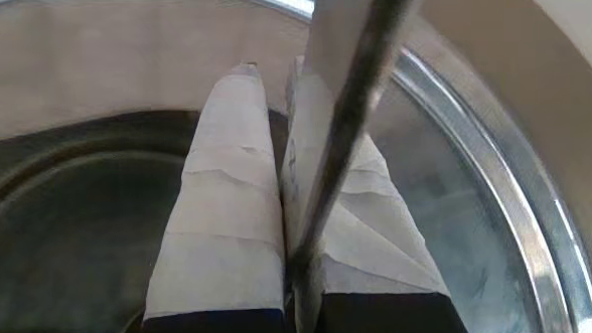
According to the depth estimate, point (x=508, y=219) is 19.3 centimetres from the camera.
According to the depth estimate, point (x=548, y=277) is 19.2 centimetres from the camera.
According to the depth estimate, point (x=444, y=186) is 19.1 centimetres from the camera.
